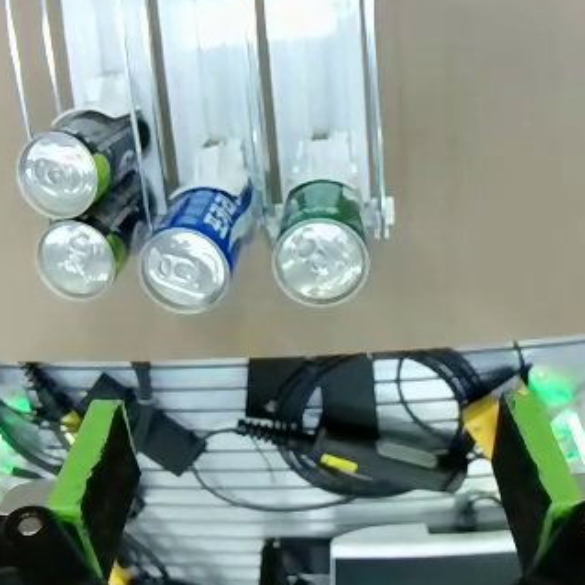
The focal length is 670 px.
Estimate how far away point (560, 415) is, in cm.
69.9
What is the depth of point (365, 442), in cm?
70.0
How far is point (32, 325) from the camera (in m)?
0.537
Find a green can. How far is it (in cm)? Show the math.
Location: (321, 250)
Edge pixels: (275, 242), (365, 242)
Size in pixels = 365 - 275 = 90 px
Real size: about 4.8 cm
Depth = focal length * real size / size in pixels = 670 * 4.8 / 90 = 35.7 cm
